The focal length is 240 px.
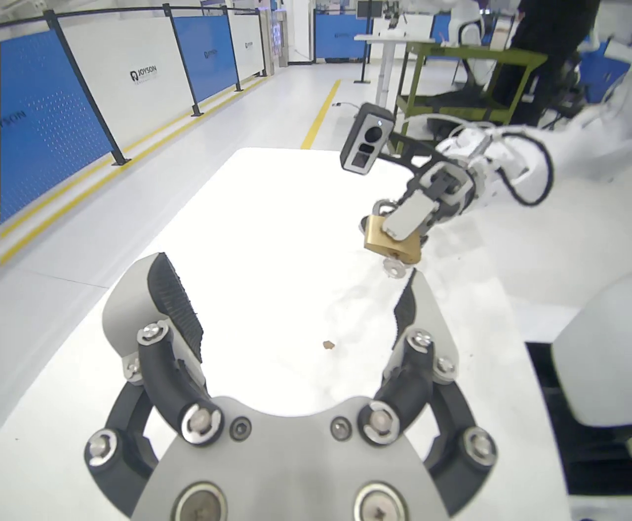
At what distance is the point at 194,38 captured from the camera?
9.176 feet

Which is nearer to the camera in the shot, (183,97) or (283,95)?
(183,97)

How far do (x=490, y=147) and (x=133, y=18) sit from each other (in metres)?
3.428

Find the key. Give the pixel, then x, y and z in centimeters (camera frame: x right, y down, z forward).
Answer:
(395, 266), at (7.5, 0.2, 18.3)

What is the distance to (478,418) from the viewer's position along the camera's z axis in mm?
231

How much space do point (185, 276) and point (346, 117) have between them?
3198 mm

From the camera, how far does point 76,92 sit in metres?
1.679

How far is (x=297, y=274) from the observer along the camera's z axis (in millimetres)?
373

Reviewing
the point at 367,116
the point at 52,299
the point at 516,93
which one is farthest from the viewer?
the point at 516,93

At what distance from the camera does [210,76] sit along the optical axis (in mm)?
3218

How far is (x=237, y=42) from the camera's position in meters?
3.589

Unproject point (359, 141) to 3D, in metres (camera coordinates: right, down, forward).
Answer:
(0.064, -0.130, 0.248)

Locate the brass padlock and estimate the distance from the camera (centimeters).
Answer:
[380, 241], 18.1 centimeters

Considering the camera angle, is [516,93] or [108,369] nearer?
[108,369]

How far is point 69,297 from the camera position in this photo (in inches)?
45.69

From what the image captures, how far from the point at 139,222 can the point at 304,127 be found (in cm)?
204.4

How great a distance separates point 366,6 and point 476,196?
486.2 centimetres

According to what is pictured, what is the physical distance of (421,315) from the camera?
3.83 inches

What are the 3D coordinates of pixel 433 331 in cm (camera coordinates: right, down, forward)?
(5.3, 2.7, 9.1)
